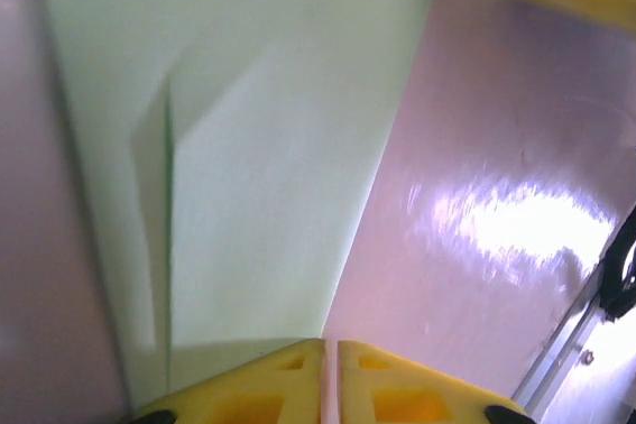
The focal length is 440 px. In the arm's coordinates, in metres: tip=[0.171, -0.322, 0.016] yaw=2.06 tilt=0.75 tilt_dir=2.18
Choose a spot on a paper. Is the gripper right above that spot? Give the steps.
Paper: pixel (254, 154)
Spot straight below the gripper: (322, 358)
Gap right in the image ≈ -0.014 m
Gap up in the image ≈ 0.048 m
Image right, in the arm's axes = (cos(yaw), sin(yaw)) = (cos(2.06), sin(2.06)) = (-0.470, 0.883)
Image up, in the arm's axes = (-sin(yaw), cos(yaw)) = (-0.883, -0.470)
Move = gap right × image right + gap up × image up = -0.014 × (-0.470, 0.883) + 0.048 × (-0.883, -0.470) = (-0.036, -0.035) m
Target = tip + move = (0.171, -0.322) + (-0.036, -0.035) = (0.135, -0.357) m
Length of the move = √((-0.036)² + (-0.035)²) = 0.050 m
Lined up (within 0.02 m)? 0.050 ≥ 0.02, so no
